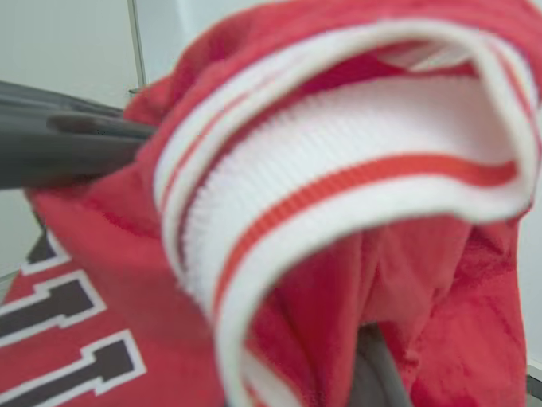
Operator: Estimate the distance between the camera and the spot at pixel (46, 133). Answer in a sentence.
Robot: The z-distance from the camera to the spot at pixel (46, 133) is 8.9 cm.
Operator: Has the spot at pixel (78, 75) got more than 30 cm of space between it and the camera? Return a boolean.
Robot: true
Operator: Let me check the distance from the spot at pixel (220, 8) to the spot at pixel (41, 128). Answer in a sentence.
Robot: In the real scene, the spot at pixel (220, 8) and the spot at pixel (41, 128) are separated by 86.7 cm, point to point.
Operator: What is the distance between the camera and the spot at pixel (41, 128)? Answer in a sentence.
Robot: From the lens, the spot at pixel (41, 128) is about 8.8 cm away.
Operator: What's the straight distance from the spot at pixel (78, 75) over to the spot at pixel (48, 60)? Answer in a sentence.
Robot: Measured in 3D, the distance from the spot at pixel (78, 75) to the spot at pixel (48, 60) is 4.7 cm.
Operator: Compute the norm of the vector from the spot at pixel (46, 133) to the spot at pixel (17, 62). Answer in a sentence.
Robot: The spot at pixel (46, 133) and the spot at pixel (17, 62) sit about 73.1 cm from each other.
